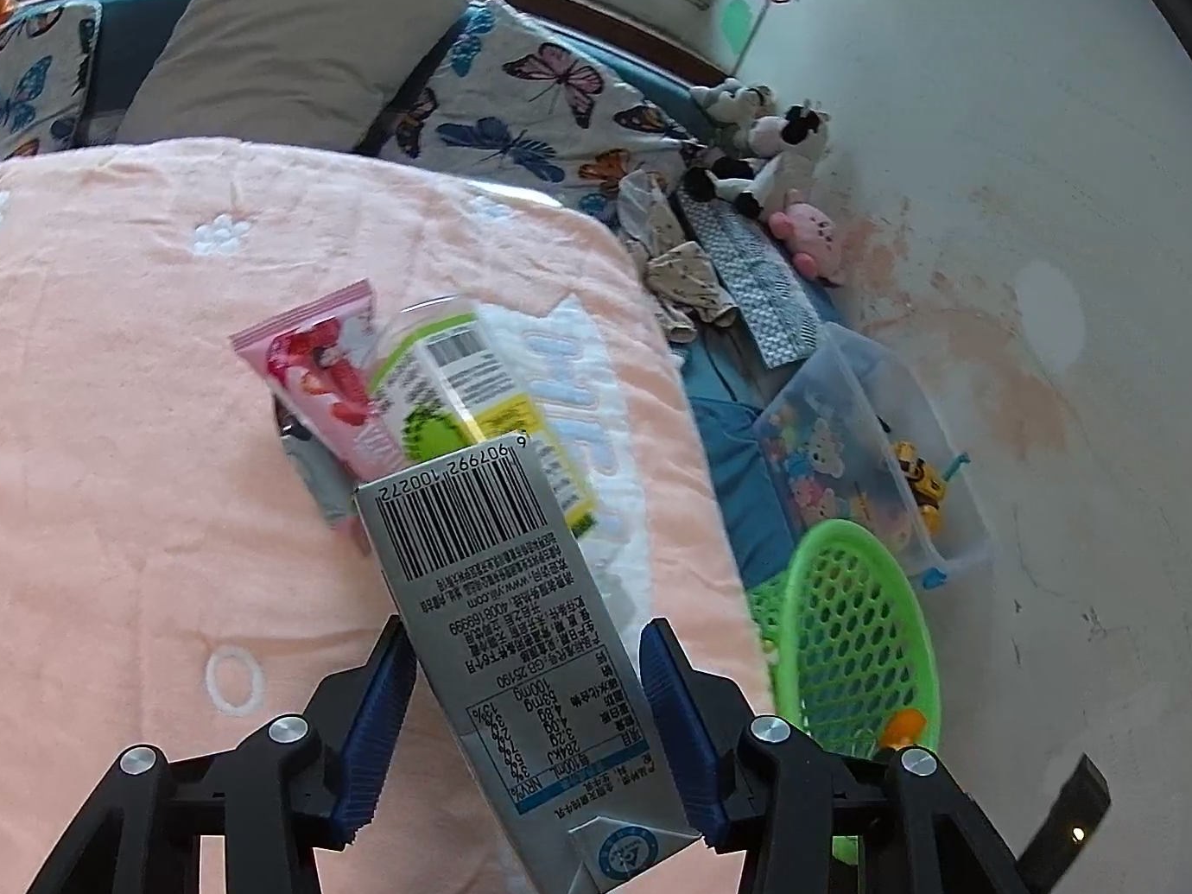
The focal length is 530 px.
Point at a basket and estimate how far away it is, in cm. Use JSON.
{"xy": [855, 643], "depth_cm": 43.7}
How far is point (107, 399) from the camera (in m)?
0.204
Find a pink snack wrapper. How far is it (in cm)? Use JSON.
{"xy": [320, 374], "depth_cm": 23.6}
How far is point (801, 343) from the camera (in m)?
0.862
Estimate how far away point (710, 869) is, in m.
0.214
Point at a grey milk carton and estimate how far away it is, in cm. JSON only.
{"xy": [500, 624], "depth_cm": 10.4}
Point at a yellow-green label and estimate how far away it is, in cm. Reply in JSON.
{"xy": [474, 408], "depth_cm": 20.4}
